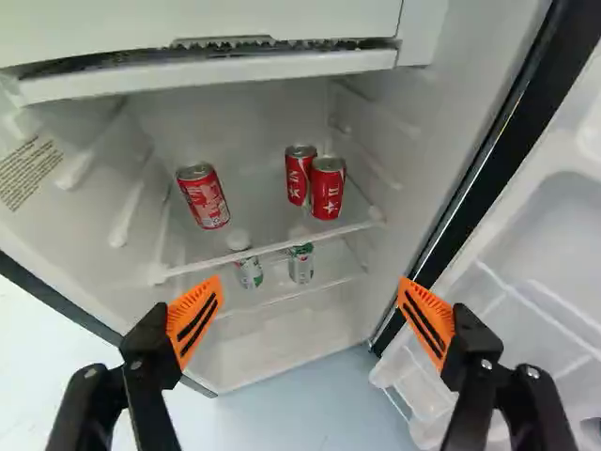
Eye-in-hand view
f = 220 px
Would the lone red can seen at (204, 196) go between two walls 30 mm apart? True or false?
False.
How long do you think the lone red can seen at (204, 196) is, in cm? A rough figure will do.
11 cm.
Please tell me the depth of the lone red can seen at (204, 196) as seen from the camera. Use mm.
349 mm.
